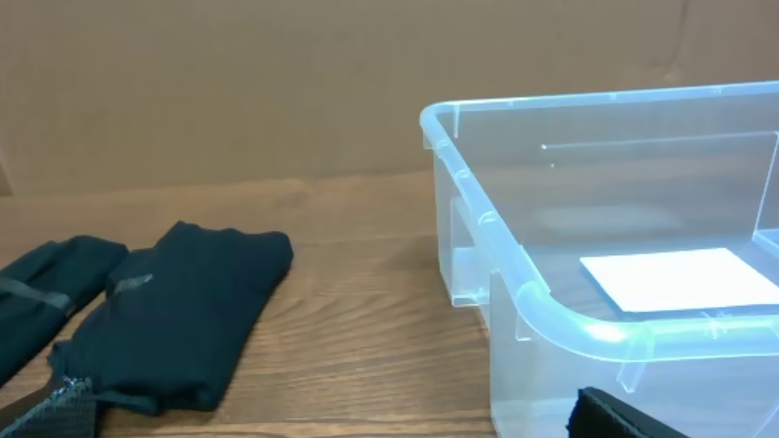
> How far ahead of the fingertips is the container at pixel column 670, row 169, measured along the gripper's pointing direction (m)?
Something like 0.31 meters.
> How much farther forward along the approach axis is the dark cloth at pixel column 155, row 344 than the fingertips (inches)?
Approx. 7 inches.
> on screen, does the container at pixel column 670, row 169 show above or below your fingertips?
In the 2D image, the container at pixel column 670, row 169 is above the fingertips.
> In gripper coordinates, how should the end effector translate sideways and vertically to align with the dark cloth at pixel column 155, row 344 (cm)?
It's 11 centimeters left and 13 centimeters down in the gripper's frame.
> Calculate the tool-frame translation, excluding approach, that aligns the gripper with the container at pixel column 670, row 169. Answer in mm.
The alignment correction needed for the container at pixel column 670, row 169 in gripper coordinates is 275 millimeters right and 56 millimeters down.
